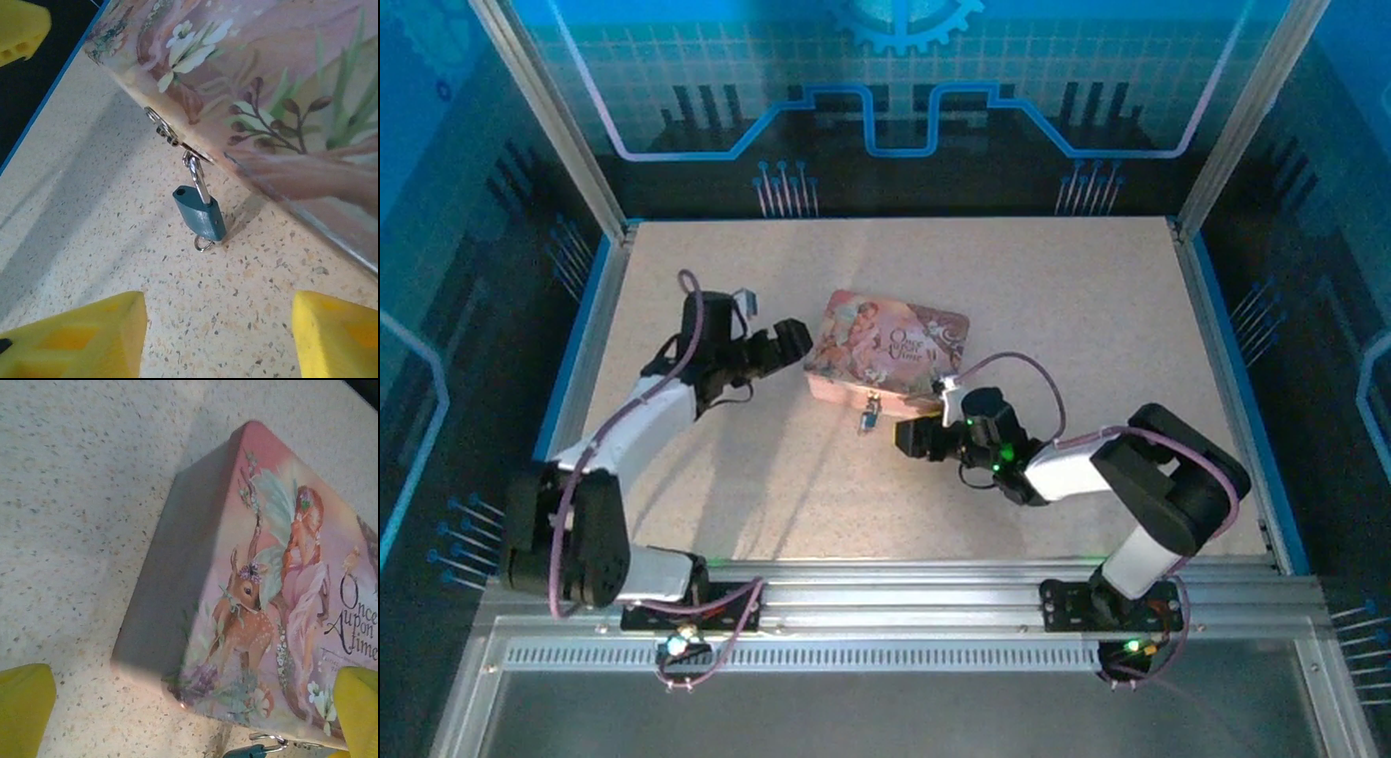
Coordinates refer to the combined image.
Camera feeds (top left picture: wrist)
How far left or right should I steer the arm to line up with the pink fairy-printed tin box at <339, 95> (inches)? 1 inch right
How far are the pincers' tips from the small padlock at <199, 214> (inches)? around 2 inches
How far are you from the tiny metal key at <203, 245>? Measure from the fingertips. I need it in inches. around 3 inches
